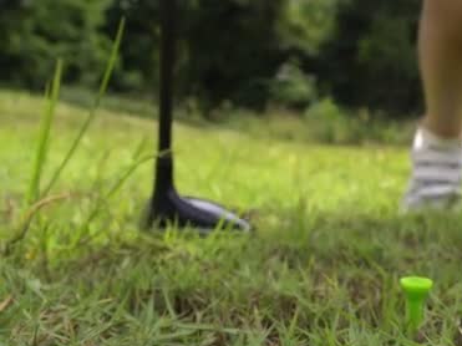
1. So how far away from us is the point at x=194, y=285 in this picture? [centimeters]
99.9 centimeters, roughly.
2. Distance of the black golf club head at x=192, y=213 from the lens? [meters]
The camera is 1.223 meters from the black golf club head at x=192, y=213.
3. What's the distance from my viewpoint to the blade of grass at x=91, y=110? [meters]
1.110 meters.
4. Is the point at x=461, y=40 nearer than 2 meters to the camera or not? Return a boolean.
true
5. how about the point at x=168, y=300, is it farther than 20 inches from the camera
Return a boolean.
true
